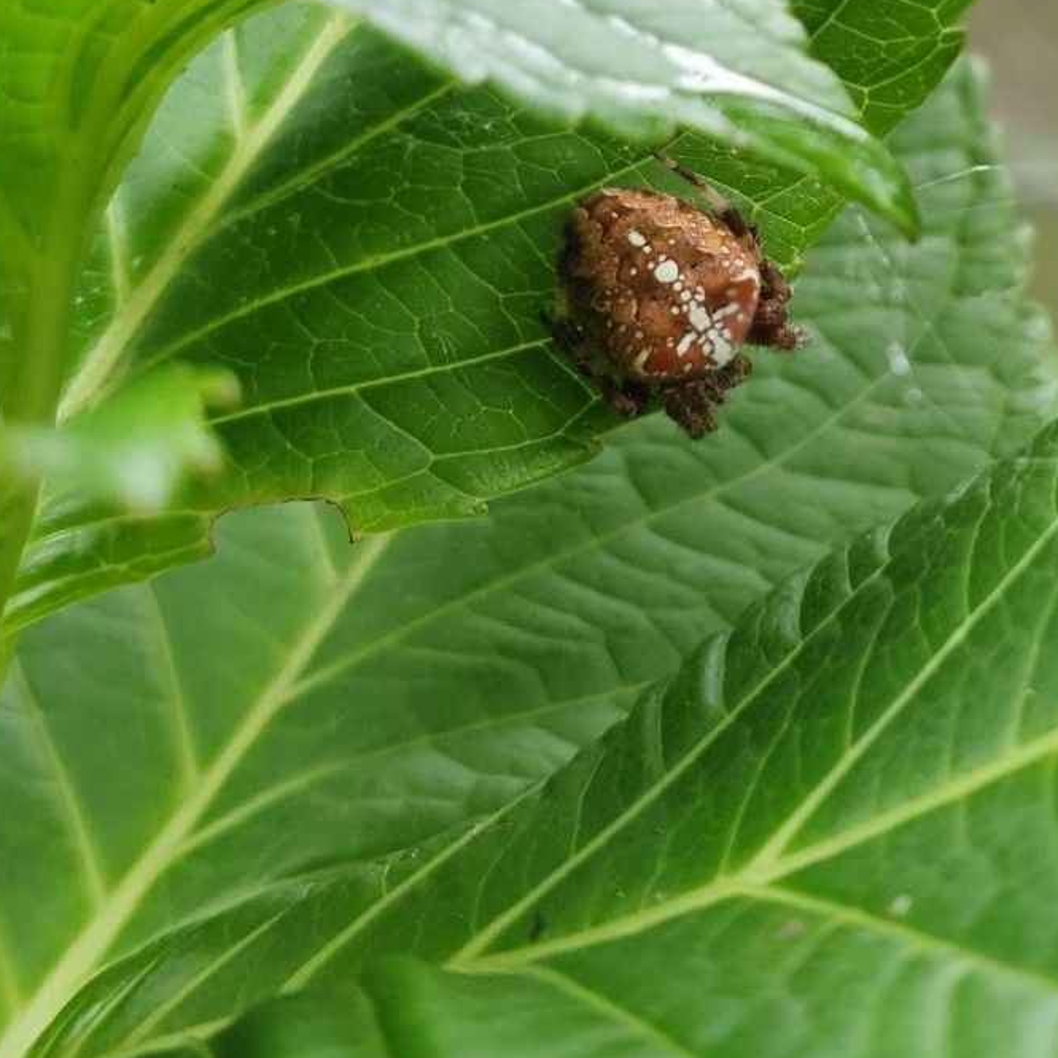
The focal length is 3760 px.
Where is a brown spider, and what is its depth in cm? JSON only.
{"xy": [667, 299], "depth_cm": 22.0}
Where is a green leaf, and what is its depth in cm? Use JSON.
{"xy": [365, 761], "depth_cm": 24.2}
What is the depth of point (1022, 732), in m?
0.199
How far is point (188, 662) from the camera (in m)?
0.250
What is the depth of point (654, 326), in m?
0.220
